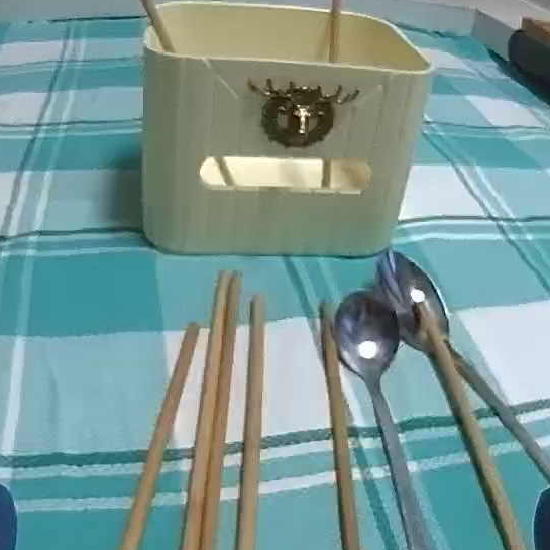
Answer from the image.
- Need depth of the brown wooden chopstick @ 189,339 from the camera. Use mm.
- 311 millimetres
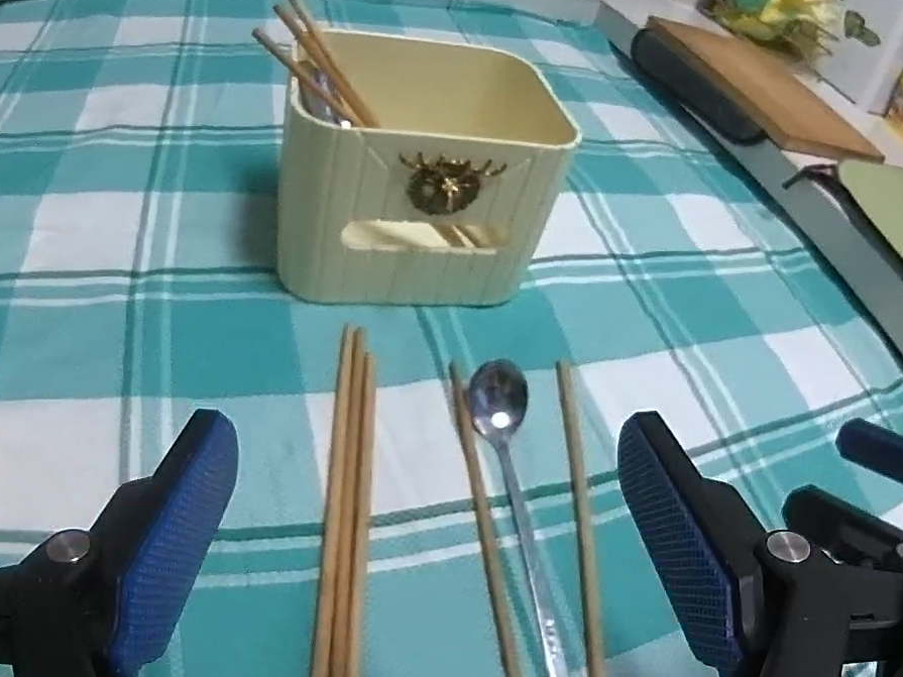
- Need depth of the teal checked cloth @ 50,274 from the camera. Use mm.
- 339 millimetres
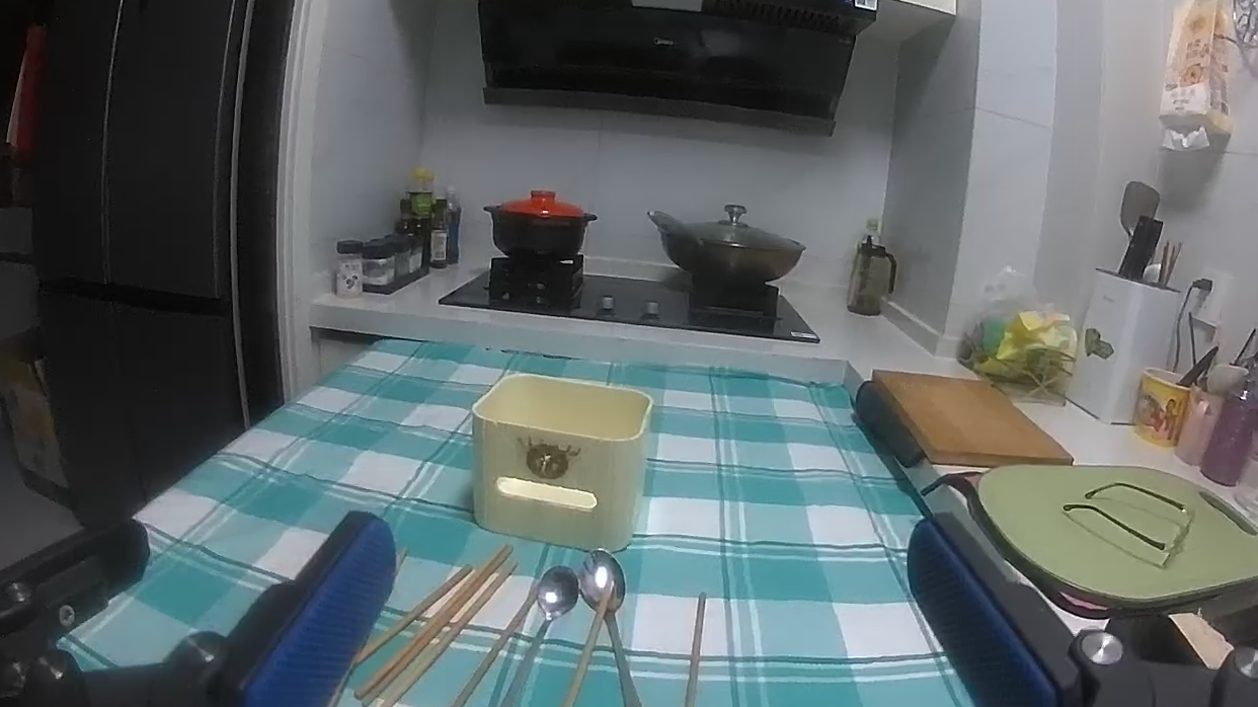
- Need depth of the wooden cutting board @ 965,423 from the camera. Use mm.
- 758 millimetres
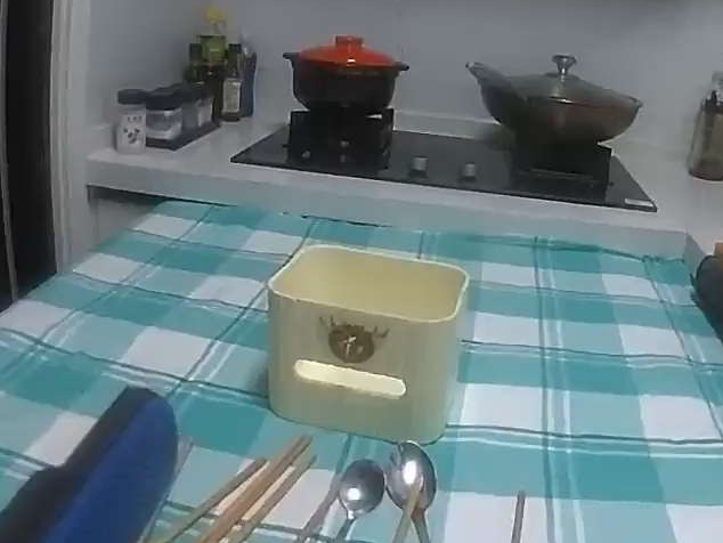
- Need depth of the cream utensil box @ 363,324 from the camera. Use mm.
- 549 millimetres
